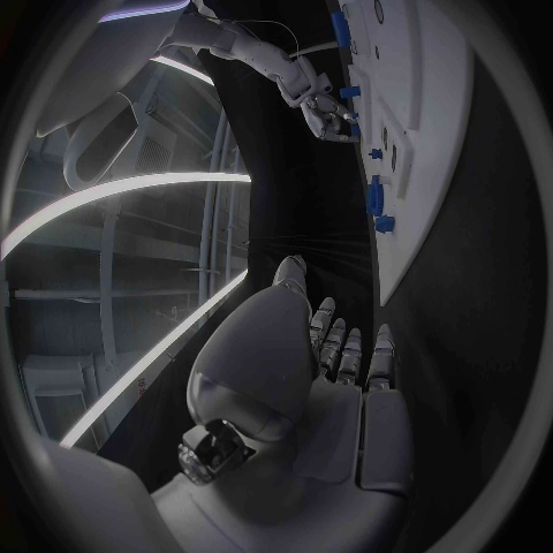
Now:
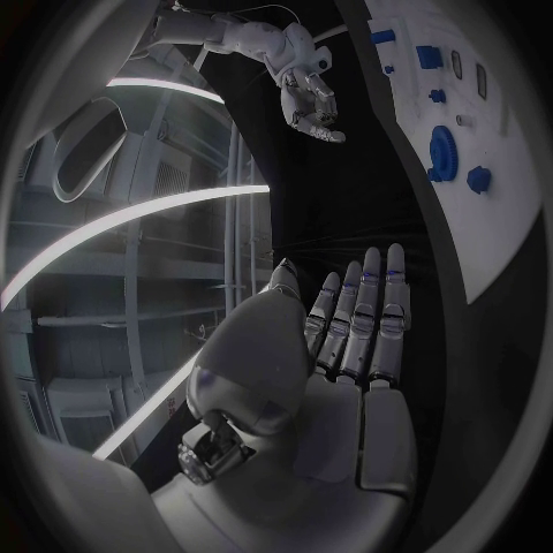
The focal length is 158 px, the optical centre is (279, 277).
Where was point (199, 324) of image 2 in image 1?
[172, 305]
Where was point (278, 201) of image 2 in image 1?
[259, 194]
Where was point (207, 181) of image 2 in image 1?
[190, 162]
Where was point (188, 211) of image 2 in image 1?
[168, 190]
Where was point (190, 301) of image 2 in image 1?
[164, 281]
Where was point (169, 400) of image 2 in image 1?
[140, 380]
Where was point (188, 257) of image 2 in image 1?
[165, 237]
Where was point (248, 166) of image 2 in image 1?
[232, 153]
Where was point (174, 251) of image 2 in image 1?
[151, 230]
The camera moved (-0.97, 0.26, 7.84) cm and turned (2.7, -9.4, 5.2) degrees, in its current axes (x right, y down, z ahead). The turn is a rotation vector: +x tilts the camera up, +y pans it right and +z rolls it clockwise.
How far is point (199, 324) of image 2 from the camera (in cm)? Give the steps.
Match in image 1: (172, 305)
Lens distortion: too large to triangulate
Estimated depth: about 208.3 cm
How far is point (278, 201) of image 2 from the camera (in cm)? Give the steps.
Match in image 1: (259, 194)
Lens distortion: too large to triangulate
Estimated depth: about 138.3 cm
